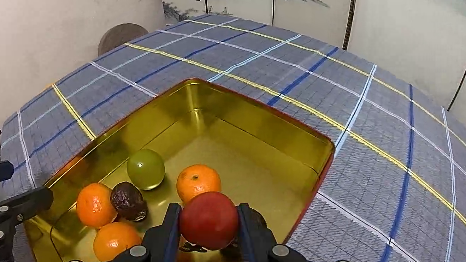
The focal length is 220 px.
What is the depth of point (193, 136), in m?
0.242
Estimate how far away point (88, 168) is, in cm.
18.9
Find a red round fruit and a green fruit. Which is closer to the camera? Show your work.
Red round fruit: pixel (210, 218), depth ≈ 10.0 cm
Green fruit: pixel (145, 165), depth ≈ 18.2 cm
Comparison: 10.0 < 18.2
Closer to the camera: red round fruit
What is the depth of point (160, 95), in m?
0.219
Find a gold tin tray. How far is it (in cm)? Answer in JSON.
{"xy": [271, 162], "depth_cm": 21.2}
